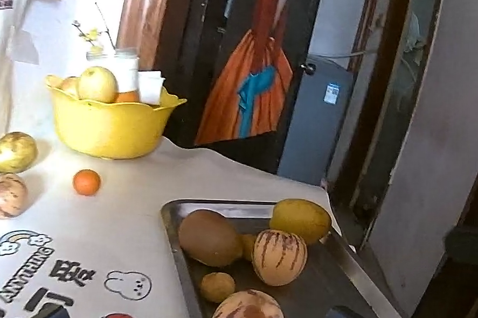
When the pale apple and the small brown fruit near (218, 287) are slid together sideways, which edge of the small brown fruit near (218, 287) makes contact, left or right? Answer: left
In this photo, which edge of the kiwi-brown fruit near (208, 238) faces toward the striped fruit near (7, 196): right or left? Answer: left
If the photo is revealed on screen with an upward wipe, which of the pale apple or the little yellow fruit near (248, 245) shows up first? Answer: the little yellow fruit
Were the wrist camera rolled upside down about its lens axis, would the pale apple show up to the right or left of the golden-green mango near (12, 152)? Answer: left
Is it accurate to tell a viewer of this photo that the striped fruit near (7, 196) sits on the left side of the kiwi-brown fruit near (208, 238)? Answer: yes
